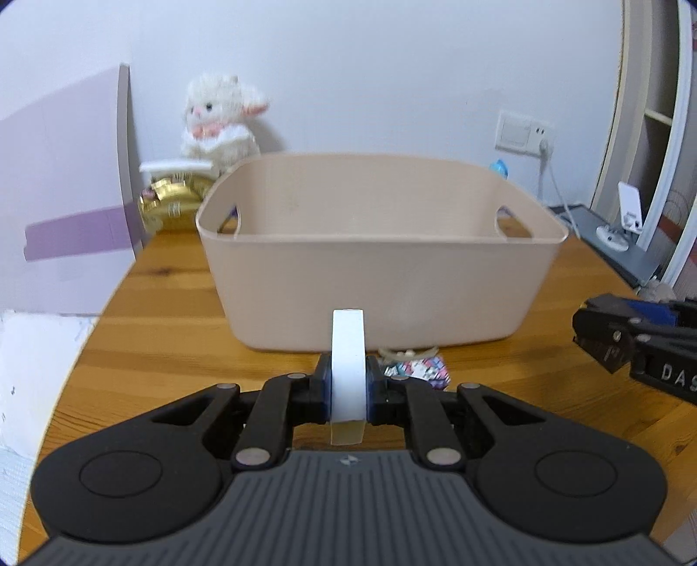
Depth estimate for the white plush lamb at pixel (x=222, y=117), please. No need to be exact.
18 inches
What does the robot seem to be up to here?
The gripper seems to be holding a slim white object in front of the bin, perhaps to put it inside.
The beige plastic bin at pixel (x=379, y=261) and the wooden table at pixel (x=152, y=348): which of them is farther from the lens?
the wooden table
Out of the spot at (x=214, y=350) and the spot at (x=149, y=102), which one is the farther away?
the spot at (x=149, y=102)
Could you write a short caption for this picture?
A robot gripper faces a beige plastic bin on a wooden table, with a plush lamb sitting behind it.
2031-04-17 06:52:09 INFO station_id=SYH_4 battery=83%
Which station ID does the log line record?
The log line records the station ID SYH_4.
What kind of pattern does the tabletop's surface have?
It has a wood grain running across it in lighter and darker brown bands.
